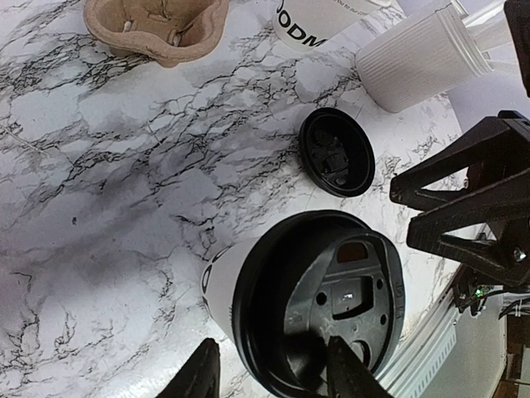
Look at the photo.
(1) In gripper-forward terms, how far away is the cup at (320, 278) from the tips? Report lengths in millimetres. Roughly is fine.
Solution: 12 millimetres
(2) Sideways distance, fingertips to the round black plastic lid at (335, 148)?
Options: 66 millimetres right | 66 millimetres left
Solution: 66 millimetres right
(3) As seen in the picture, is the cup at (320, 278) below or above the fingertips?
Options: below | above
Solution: above
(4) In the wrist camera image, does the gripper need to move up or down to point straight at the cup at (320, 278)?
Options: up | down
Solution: up
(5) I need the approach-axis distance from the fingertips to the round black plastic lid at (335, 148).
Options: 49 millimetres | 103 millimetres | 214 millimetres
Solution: 214 millimetres
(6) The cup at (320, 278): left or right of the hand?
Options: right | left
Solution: right
